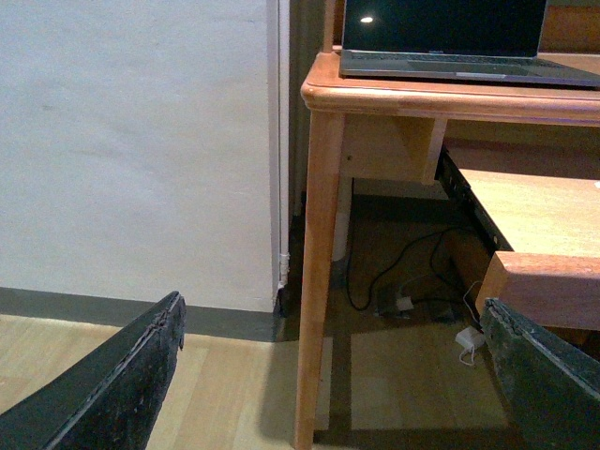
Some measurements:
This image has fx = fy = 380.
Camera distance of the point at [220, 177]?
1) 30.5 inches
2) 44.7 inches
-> 1
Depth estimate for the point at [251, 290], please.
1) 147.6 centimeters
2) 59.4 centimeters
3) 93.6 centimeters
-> 3
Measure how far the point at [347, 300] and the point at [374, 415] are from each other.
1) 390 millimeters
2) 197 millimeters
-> 1
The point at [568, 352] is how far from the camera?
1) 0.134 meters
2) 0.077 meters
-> 2
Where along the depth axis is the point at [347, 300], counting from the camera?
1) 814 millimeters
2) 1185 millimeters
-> 2
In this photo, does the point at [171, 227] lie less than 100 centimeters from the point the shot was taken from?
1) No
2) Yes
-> 2
